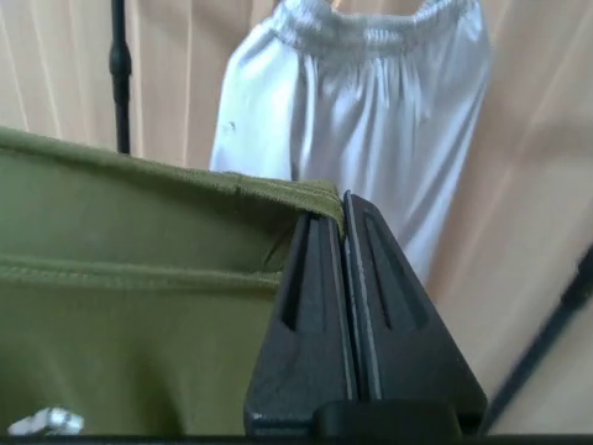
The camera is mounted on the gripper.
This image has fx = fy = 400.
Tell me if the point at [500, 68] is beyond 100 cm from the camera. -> No
